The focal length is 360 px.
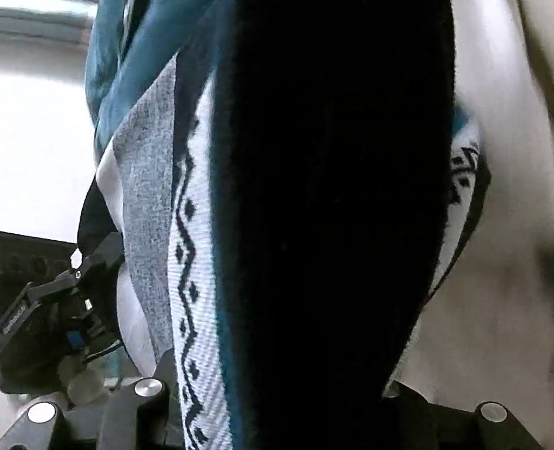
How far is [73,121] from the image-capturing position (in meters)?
1.789

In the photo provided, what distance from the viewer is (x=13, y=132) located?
1.547m

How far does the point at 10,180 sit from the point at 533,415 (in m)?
2.115

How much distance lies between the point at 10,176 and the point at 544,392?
6.971ft

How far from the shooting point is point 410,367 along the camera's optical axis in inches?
12.53

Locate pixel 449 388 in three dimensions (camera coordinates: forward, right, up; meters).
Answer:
(0.279, 0.159, -0.150)

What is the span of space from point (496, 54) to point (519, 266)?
0.568ft

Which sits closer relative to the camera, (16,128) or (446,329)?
(446,329)

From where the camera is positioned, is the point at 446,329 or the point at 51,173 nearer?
the point at 446,329

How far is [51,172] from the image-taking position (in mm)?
1666

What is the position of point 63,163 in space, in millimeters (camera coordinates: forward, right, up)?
(1715, -1180, 340)

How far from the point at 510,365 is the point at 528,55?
0.839 ft

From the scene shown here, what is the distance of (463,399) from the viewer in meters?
0.264

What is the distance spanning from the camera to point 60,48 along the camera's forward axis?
1.766 metres

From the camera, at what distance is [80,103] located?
1.826 m

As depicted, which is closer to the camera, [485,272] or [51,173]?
[485,272]

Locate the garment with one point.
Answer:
[328,121]

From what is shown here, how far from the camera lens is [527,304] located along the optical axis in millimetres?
234
